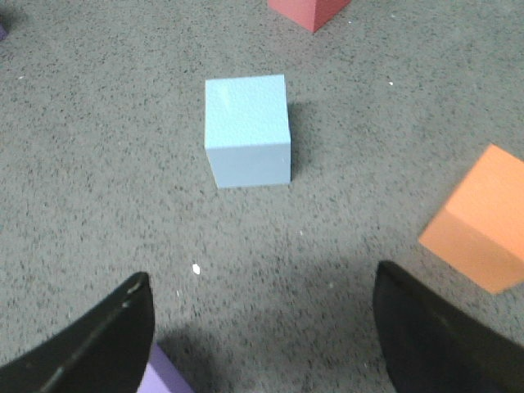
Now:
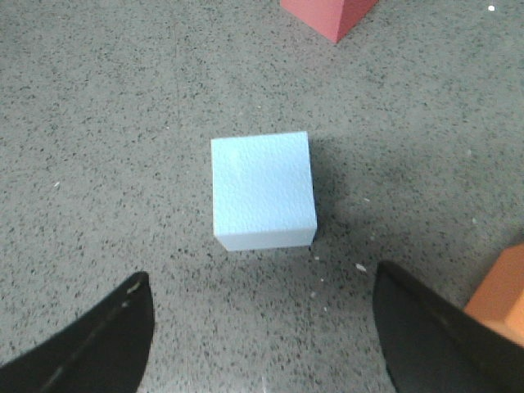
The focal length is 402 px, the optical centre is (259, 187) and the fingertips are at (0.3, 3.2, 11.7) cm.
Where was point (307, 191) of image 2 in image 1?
[283, 116]
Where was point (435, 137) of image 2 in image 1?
[396, 101]
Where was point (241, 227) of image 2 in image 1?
[227, 141]
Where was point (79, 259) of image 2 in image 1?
[88, 194]
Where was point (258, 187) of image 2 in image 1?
[242, 113]
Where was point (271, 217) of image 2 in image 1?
[252, 134]
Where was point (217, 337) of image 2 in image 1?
[205, 256]
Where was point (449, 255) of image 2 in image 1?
[408, 190]
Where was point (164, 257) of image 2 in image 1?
[162, 193]
